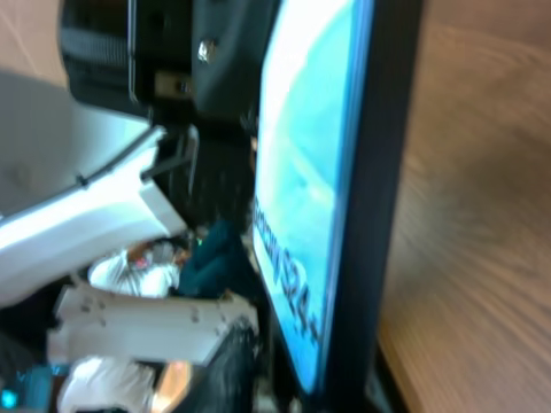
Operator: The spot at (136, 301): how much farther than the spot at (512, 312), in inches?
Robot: 3 in
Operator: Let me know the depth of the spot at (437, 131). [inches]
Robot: 18 in
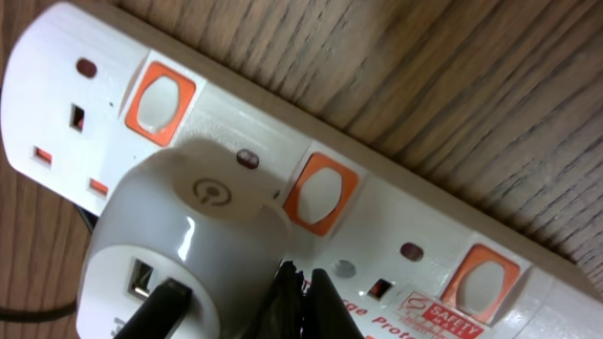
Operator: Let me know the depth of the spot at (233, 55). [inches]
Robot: 4 in
